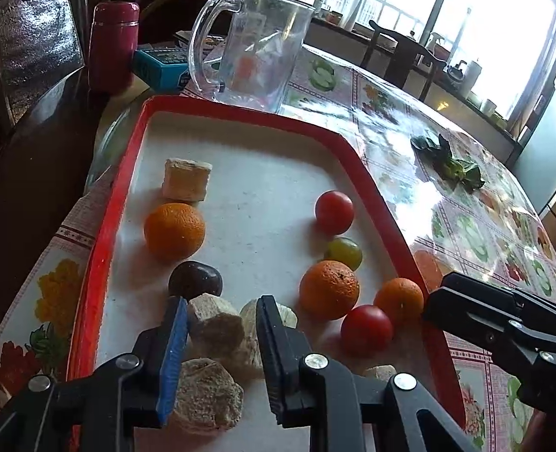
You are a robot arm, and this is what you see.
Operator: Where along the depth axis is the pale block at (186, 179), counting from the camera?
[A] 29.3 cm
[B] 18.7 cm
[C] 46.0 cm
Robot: [B] 18.7 cm
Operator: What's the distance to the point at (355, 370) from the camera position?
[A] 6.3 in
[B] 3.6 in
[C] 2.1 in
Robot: [A] 6.3 in
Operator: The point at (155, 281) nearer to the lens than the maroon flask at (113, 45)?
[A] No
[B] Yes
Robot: [B] Yes
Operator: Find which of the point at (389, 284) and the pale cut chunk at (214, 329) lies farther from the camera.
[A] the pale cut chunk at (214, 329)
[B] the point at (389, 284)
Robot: [B] the point at (389, 284)
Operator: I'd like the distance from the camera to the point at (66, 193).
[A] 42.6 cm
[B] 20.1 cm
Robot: [B] 20.1 cm
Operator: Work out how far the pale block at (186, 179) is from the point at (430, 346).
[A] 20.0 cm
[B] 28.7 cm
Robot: [A] 20.0 cm
